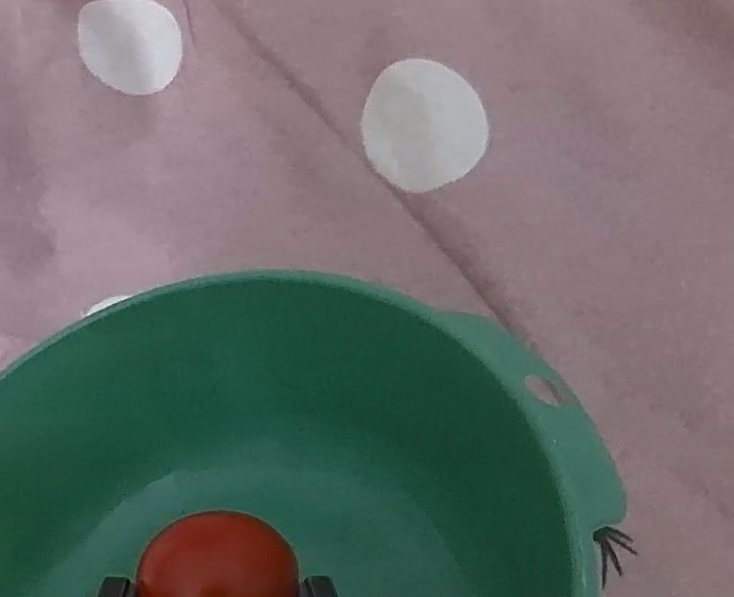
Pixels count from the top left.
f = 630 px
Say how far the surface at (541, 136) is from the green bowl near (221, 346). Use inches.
About 7.1 in apart.
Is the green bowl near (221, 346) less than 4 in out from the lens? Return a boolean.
false
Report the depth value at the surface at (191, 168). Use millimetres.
I'd say 335 mm.
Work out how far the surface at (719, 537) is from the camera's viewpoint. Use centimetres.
Roughly 19.3 cm from the viewpoint.
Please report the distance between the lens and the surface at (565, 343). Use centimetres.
26.2 cm.
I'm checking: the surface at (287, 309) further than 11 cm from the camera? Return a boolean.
true
